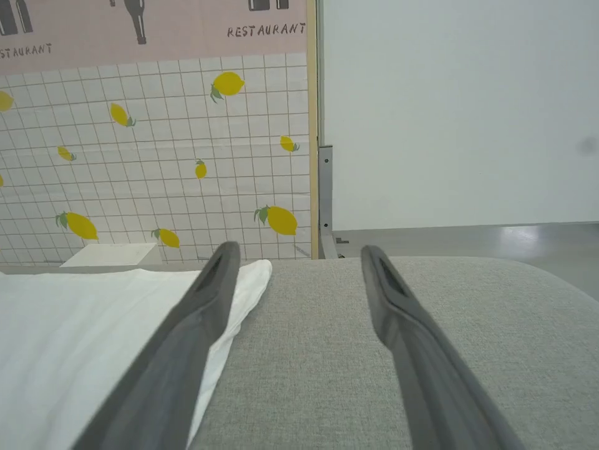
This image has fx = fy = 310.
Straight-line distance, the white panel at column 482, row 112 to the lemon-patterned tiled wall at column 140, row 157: 99.7 cm.
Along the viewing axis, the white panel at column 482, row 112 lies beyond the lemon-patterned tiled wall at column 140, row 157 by 12.2 cm.
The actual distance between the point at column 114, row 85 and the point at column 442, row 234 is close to 115.5 cm.
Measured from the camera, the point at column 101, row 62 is 70.5 cm away.
